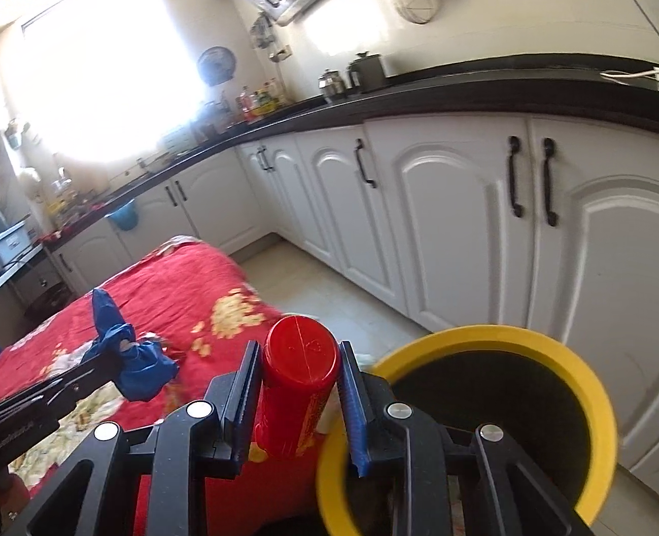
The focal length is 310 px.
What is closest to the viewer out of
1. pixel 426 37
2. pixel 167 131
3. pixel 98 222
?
pixel 426 37

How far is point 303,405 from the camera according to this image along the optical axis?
105mm

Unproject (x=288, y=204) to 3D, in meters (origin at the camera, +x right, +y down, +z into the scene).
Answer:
(-0.183, -0.290, 1.401)

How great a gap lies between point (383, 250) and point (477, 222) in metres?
0.393

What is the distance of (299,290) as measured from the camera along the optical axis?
1405 millimetres

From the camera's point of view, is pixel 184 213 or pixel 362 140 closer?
pixel 362 140

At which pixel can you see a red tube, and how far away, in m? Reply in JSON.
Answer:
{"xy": [297, 388], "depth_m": 0.099}

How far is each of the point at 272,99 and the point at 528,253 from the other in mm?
1905

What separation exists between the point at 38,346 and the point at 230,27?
7.976ft

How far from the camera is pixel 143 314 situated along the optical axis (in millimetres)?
449

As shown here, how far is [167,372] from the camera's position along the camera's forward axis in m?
0.167

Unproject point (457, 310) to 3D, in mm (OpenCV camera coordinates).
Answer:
(311, 100, 705)

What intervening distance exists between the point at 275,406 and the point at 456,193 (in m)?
0.527

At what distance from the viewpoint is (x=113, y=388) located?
1.013 feet

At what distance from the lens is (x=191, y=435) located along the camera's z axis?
6.1 cm

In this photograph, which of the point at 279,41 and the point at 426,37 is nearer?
the point at 426,37

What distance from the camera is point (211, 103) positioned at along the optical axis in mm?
1901

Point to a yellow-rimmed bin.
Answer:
(594, 384)

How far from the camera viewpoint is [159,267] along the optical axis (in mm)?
610
